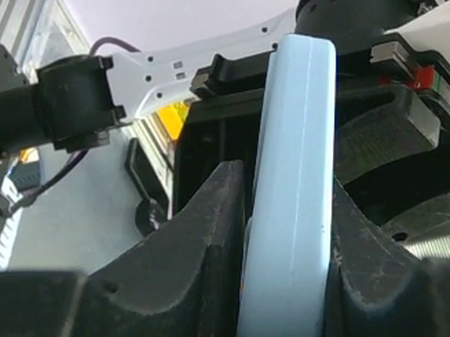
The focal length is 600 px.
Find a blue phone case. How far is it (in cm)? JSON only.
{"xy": [295, 138], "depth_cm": 10.2}
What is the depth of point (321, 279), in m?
0.074
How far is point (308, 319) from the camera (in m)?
0.080
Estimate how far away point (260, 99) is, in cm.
20.6
